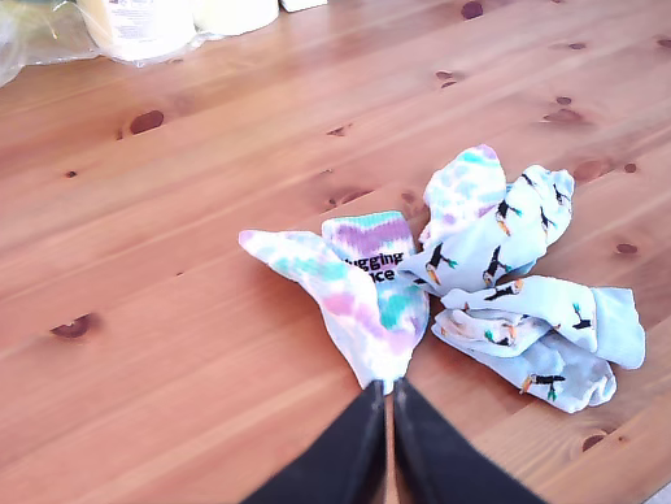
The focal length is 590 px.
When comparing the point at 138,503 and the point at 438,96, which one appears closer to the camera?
the point at 138,503

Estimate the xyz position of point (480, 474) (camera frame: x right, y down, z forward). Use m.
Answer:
(0.022, 0.033, 0.086)

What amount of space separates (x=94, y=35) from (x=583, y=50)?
536 mm

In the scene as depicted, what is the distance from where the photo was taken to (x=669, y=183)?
1.710ft

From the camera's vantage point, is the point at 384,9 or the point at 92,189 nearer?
the point at 92,189

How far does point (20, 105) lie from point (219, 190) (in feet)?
0.825

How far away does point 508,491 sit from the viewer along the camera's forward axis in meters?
0.081

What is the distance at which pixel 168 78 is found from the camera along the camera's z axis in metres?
0.649

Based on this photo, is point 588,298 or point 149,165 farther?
point 149,165

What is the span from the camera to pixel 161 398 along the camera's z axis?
411 millimetres

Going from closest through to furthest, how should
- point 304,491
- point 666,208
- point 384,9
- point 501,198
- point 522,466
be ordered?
1. point 304,491
2. point 522,466
3. point 501,198
4. point 666,208
5. point 384,9

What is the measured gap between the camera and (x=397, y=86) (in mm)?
628

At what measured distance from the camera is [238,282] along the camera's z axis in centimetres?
47.1

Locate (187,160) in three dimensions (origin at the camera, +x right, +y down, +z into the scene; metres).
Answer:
(-0.139, -0.086, 0.565)

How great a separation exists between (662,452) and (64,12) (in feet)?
2.220

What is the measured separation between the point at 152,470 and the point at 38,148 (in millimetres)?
353

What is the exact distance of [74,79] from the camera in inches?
25.65

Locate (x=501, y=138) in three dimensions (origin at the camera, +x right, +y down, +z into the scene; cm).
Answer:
(16.2, -11.1, 57.0)

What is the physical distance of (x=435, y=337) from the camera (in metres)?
0.431

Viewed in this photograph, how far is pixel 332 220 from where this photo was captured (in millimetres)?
491

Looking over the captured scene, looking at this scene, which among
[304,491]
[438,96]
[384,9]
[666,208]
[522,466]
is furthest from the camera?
[384,9]

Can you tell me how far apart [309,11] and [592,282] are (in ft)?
1.569

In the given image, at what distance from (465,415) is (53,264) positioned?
345 mm
